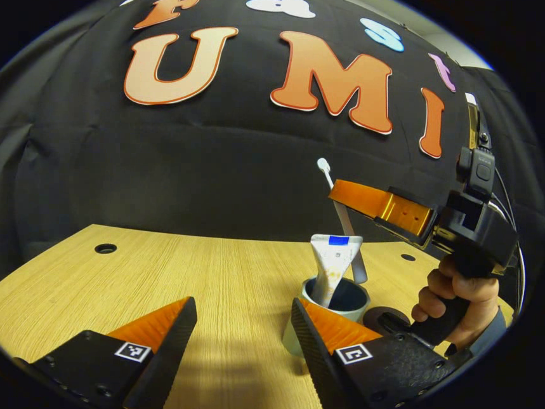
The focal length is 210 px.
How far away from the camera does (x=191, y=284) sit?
0.310 metres

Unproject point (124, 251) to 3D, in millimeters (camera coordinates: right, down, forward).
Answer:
(-337, 120, 363)

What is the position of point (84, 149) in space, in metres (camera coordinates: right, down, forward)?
(-0.534, -0.198, 0.377)

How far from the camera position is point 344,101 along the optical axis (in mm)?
469

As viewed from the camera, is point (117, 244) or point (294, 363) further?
point (117, 244)

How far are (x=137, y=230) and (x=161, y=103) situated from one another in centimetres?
40.6

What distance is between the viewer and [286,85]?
0.436 meters

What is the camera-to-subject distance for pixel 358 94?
46.6 centimetres

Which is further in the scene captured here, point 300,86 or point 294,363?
point 300,86

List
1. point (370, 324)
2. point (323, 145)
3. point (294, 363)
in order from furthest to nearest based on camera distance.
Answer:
1. point (323, 145)
2. point (370, 324)
3. point (294, 363)

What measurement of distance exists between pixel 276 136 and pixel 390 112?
389 millimetres

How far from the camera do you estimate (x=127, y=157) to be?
42.1cm

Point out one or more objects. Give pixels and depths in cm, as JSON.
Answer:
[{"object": "light wood-grain desktop", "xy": [191, 279], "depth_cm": 32.8}, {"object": "dark round flat coaster", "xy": [386, 315], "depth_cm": 26.6}]

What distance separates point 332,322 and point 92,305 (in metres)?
0.323

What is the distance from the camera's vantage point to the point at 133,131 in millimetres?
404

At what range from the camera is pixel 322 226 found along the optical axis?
1.894 ft

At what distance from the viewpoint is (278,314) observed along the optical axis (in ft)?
0.902

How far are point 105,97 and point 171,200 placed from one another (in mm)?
419
